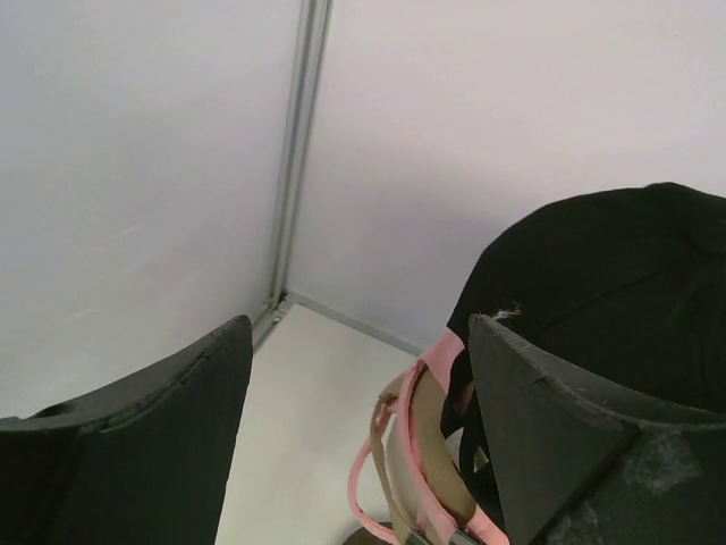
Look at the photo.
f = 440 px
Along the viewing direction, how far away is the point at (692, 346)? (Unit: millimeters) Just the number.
184
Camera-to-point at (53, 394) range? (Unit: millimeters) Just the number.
423
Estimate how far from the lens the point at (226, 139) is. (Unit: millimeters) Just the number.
527
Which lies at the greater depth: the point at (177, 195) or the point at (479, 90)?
point at (479, 90)
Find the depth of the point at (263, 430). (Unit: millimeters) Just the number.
660
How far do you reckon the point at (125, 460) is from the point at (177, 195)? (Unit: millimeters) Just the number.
460
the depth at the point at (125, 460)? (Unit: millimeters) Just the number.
70
